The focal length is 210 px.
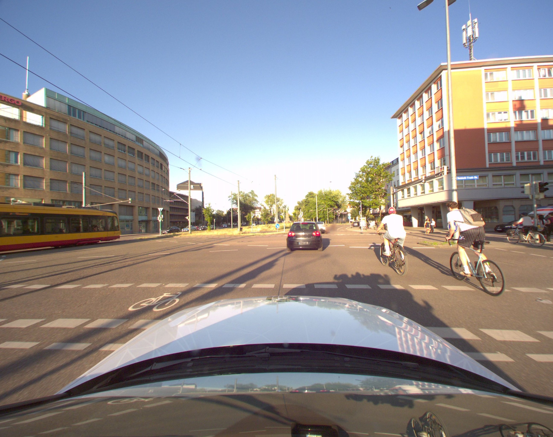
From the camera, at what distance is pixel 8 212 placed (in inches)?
533

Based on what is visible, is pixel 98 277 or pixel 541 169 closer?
pixel 98 277

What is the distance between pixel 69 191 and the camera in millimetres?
37819

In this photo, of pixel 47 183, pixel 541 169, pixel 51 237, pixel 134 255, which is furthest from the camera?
pixel 47 183

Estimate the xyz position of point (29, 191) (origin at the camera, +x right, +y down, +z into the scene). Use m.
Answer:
(-40.31, -4.03, 33.30)

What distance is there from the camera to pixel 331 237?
17.1 m

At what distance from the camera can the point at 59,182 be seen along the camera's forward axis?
36.8 meters

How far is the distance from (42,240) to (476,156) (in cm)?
4741

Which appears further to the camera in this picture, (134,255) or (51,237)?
(51,237)

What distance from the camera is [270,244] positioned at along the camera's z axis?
13608 millimetres

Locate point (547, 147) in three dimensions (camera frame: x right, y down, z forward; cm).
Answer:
(3601, -928, 2791)

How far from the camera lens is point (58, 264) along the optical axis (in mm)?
8248

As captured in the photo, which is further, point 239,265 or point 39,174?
point 39,174

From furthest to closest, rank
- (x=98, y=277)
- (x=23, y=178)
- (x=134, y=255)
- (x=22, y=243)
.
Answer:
1. (x=23, y=178)
2. (x=22, y=243)
3. (x=134, y=255)
4. (x=98, y=277)

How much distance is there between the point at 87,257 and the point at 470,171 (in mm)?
40247

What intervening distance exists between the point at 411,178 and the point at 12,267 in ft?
153

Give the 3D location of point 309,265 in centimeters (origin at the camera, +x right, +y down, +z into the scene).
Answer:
(98, 158, 688)

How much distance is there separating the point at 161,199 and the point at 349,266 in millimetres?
70101

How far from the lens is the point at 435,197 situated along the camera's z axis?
101 ft

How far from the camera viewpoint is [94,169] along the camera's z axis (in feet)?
138

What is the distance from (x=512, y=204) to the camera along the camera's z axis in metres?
28.0

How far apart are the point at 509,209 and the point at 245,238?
35.5 metres

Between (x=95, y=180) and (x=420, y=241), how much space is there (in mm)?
55027
